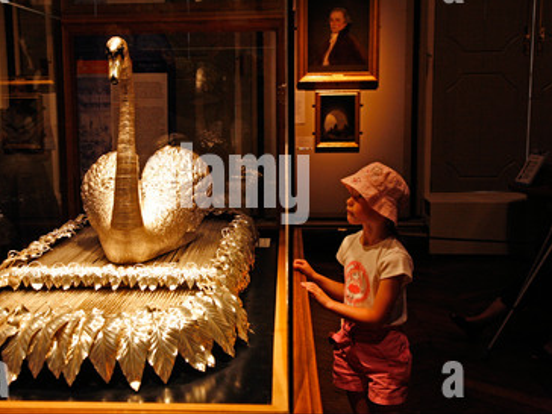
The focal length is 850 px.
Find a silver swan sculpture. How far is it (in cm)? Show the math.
Pixel: (144, 197)
Endpoints: (117, 37), (150, 258)
Apparent span = sqrt((150 - 117)^2 + (258 - 37)^2) = 223 px
True span: about 87.0 cm
Distance = focal length * true span / apparent span = 850 * 87.0 / 223 = 331.6 cm
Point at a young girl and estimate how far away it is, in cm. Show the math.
Pixel: (370, 293)
Endpoints: (367, 411), (373, 163)
Apparent span = sqrt((373 - 367)^2 + (411 - 163)^2) = 248 px
True span: about 71.3 cm
Distance = focal length * true span / apparent span = 850 * 71.3 / 248 = 244.4 cm
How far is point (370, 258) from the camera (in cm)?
242.7
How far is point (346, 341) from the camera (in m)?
2.528
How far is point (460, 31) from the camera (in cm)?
242.7
